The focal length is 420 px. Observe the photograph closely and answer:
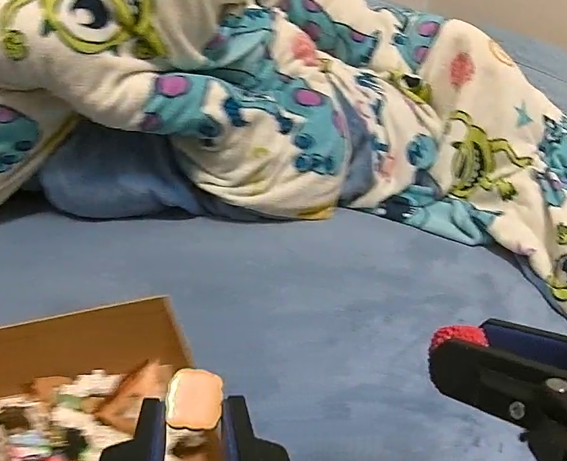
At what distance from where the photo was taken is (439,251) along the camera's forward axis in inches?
23.59

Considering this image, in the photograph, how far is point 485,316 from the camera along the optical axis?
1.551ft

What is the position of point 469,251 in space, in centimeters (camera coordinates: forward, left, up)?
(61.3, -29.7, -2.2)

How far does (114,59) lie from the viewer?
411 mm

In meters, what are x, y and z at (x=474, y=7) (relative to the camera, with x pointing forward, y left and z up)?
(1.034, -0.607, 0.687)

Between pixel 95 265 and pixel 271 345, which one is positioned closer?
pixel 271 345

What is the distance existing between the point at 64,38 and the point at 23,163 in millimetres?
211

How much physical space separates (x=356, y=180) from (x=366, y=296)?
23.5 centimetres

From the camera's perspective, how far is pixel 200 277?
469 millimetres

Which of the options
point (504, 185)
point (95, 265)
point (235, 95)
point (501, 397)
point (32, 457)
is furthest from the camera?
point (504, 185)

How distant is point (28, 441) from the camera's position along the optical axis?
0.691ft

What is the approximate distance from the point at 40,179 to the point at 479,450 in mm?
637

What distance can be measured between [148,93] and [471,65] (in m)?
0.565

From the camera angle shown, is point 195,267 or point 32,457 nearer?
point 32,457

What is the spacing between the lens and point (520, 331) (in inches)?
5.10

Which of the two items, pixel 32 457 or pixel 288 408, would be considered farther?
pixel 288 408

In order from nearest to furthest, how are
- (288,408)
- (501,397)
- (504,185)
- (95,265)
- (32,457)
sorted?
(501,397) → (32,457) → (288,408) → (95,265) → (504,185)

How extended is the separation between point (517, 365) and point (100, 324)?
285mm

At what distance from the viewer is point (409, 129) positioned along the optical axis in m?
0.691

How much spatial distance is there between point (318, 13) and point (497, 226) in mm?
465

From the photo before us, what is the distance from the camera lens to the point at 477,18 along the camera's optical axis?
103.0 cm

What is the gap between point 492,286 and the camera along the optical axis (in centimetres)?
53.3

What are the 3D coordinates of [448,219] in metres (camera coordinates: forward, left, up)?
(0.668, -0.281, 0.027)
